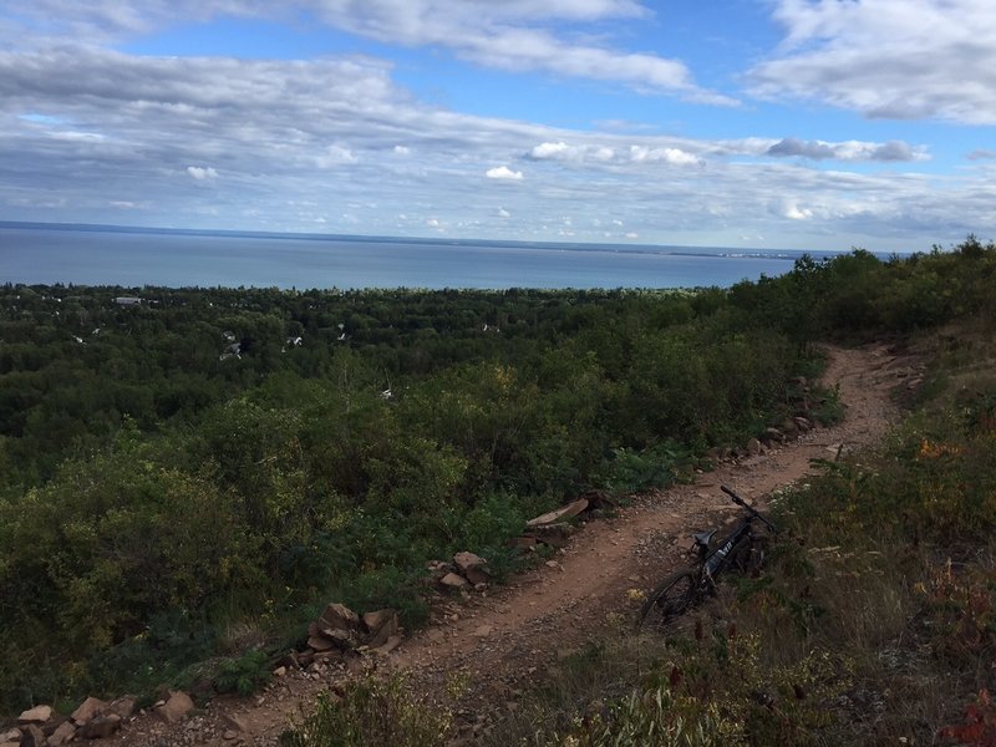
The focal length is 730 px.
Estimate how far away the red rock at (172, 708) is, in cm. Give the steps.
Edges: (187, 694), (163, 719)
Actual size ≈ 21.6 cm
Size in pixels = √((187 − 163)² + (719 − 694)²) = 35 px
Depth = focal length × actual size / size in pixels = 730 × 21.6 / 35 = 450.5 cm
